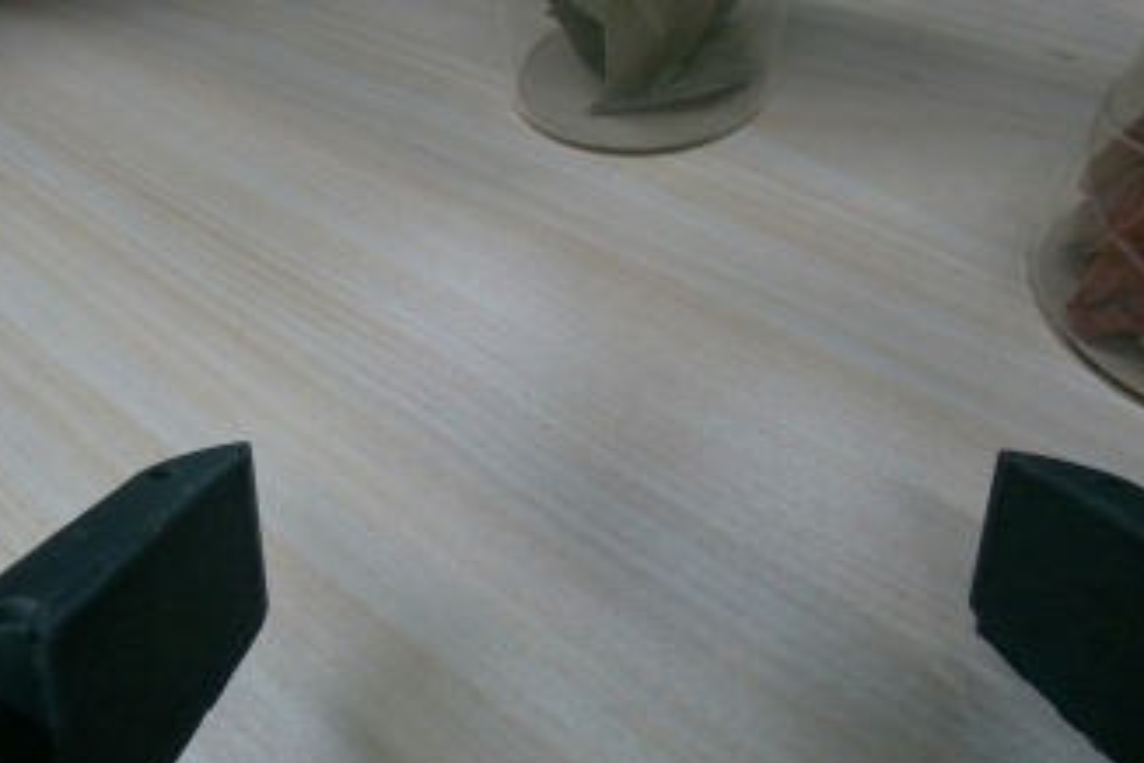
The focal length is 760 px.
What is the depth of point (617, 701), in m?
0.104
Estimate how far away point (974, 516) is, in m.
0.115
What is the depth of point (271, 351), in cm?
14.6
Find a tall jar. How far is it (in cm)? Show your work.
Position in the image: (645, 75)
Endpoints: (512, 77), (771, 77)
Apparent span = 771 - 512 = 259 px
True span: about 5.8 cm
Distance = focal length * true span / apparent span = 760 * 5.8 / 259 = 17.0 cm
